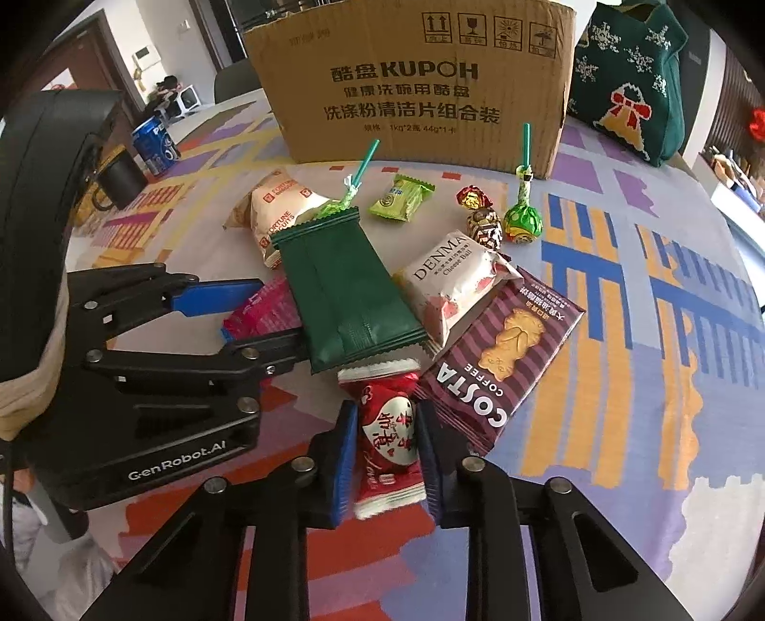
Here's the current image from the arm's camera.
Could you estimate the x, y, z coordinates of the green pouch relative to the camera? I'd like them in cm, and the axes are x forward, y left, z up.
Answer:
(13.0, 1.9, 1.5)
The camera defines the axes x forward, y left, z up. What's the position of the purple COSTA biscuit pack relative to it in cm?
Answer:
(12.3, -5.1, -1.1)
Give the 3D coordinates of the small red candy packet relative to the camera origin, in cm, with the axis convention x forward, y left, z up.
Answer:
(10.6, -0.1, -4.0)
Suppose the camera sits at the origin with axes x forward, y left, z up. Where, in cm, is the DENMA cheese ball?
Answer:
(12.4, -2.7, 2.0)
